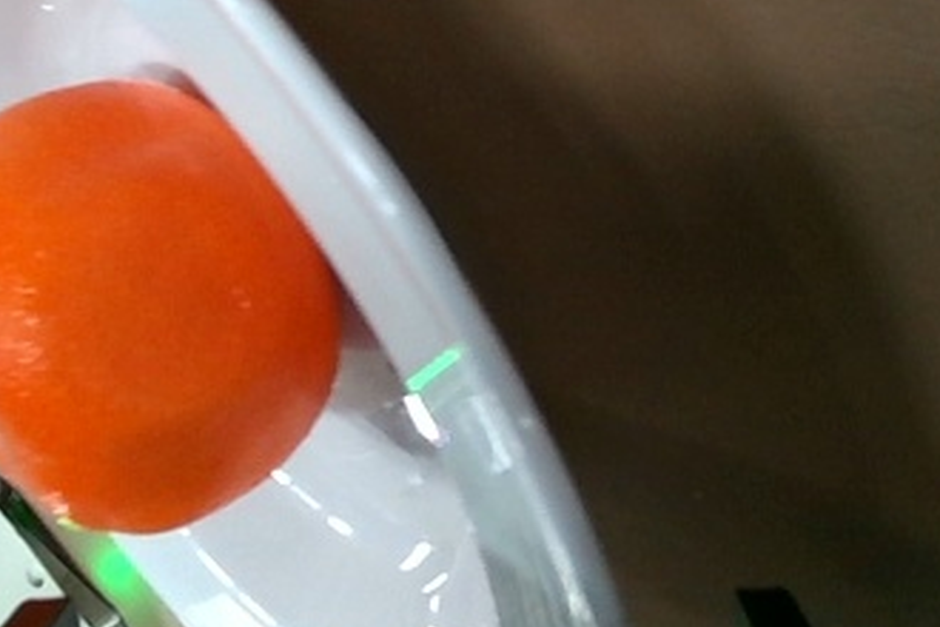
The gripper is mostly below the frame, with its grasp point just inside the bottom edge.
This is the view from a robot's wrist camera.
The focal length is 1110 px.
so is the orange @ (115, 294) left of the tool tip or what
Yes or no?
Yes.
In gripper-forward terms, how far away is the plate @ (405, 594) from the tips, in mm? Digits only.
31
